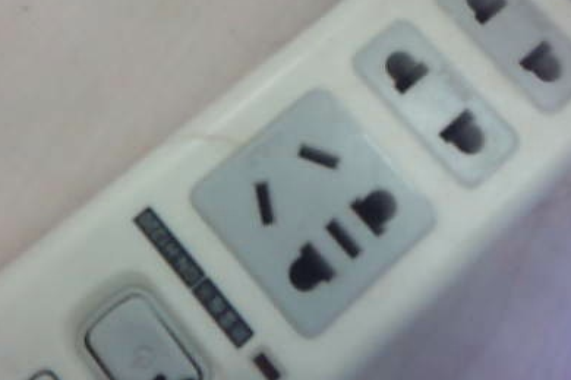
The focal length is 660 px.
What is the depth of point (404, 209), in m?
0.124
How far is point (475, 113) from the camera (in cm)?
13.0
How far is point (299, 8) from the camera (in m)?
0.169
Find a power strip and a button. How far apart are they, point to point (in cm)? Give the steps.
Power strip: at (261, 255), depth: about 12.0 cm
Button: at (131, 341), depth: about 11.3 cm
Difference across the image: about 2.6 cm
Depth difference = 12.0 - 11.3 = 0.7 cm
Straight-line distance = sqrt(difference across the image^2 + depth difference^2) = sqrt(2.6^2 + 0.7^2) = 2.7 cm
